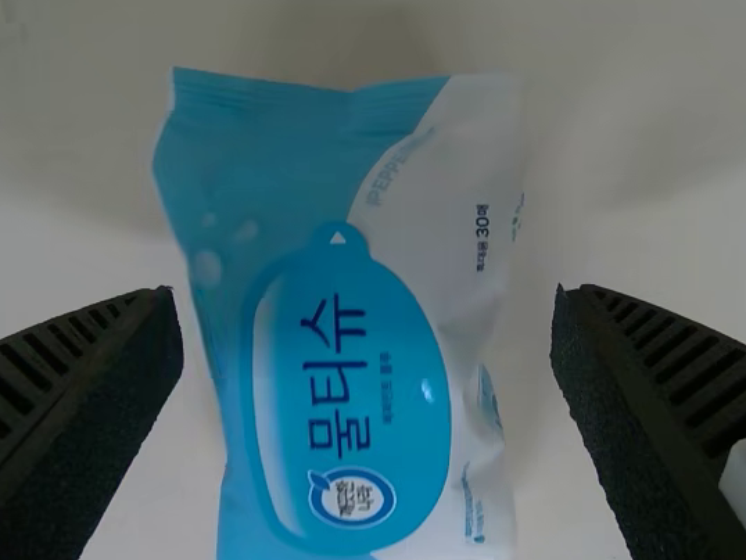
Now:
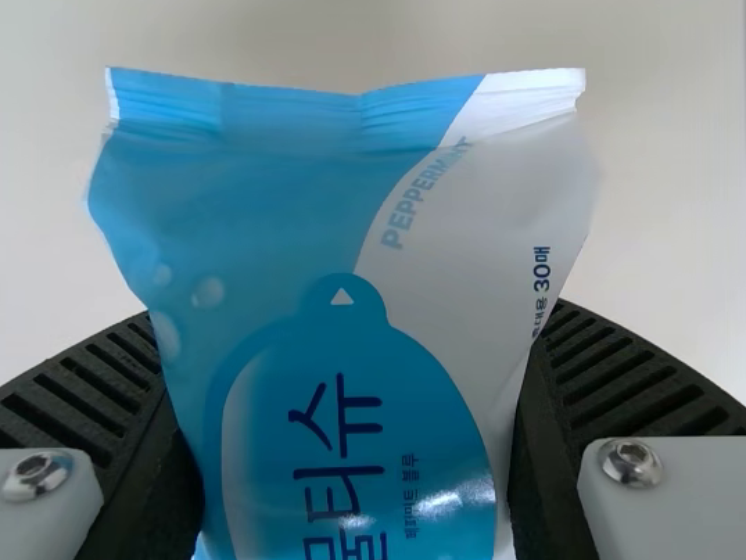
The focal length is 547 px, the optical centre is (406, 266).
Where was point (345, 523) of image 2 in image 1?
moved
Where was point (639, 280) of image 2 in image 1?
out of view
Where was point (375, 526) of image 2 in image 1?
moved
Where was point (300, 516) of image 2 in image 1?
moved
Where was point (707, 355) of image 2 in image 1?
out of view
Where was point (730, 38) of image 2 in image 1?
out of view
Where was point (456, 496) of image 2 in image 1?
moved
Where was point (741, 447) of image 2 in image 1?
out of view
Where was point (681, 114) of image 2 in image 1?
out of view
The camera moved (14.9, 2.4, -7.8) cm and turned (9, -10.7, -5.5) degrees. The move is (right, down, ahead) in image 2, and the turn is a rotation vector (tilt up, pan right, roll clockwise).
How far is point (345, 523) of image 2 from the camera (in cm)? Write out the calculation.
Same point in image 1: it moved, so can't triangulate
Depth by eye ~ 8.2 cm
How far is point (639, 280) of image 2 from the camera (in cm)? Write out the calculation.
Same point in image 1: out of view, so can't triangulate
Depth by eye ~ 20.8 cm
